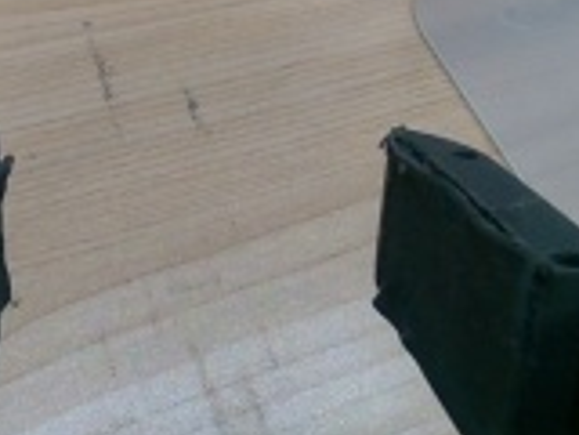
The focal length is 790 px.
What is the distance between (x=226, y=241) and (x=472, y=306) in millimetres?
112

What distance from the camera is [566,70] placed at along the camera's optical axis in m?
0.182

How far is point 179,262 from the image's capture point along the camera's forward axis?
0.627 ft

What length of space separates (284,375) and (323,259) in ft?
0.099

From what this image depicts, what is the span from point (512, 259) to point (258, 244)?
0.118m

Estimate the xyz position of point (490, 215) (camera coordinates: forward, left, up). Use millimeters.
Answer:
(87, -20, 0)

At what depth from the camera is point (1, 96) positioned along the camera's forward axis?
0.676ft

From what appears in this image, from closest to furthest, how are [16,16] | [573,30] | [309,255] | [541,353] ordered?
[541,353] < [573,30] < [309,255] < [16,16]

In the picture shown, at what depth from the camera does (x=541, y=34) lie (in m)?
0.186

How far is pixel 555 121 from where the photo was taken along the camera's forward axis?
0.630ft

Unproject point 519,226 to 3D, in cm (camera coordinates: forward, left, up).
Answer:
(8.5, -2.2, -0.1)

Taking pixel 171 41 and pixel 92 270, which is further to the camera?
pixel 171 41

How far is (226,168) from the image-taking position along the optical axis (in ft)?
0.671

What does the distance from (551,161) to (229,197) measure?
0.075 metres

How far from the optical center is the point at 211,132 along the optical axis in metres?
0.209

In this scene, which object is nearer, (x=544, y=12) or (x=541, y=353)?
(x=541, y=353)

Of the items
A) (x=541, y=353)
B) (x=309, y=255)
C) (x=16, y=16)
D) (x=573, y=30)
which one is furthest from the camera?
(x=16, y=16)

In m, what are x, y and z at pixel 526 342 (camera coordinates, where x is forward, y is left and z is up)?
(0.082, -0.021, -0.011)

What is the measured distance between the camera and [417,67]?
0.743ft

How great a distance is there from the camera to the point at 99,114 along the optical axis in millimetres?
207

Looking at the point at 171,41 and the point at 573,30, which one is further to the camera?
the point at 171,41

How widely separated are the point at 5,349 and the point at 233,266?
5.7cm
